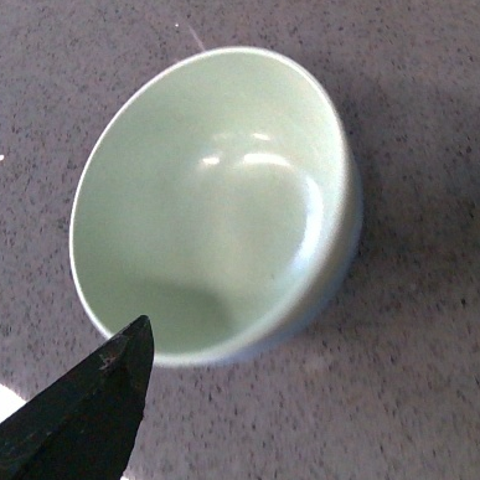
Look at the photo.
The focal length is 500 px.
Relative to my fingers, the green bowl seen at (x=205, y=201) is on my left.
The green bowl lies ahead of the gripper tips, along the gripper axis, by 6.6 in.
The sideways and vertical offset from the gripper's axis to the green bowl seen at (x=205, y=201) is 2.5 in to the left and 2.3 in down.
